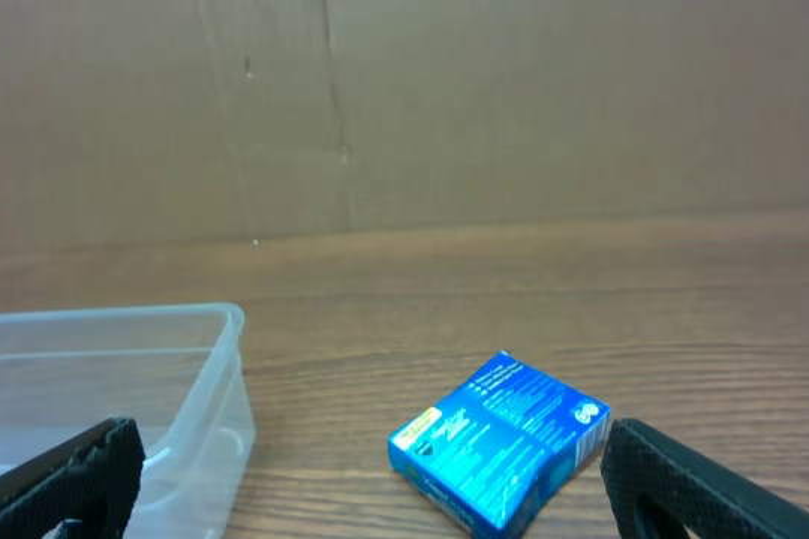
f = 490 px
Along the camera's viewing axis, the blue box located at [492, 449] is 27 cm out.
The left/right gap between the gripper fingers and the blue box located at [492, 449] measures 7 cm right.
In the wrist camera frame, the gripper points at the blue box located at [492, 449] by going down.
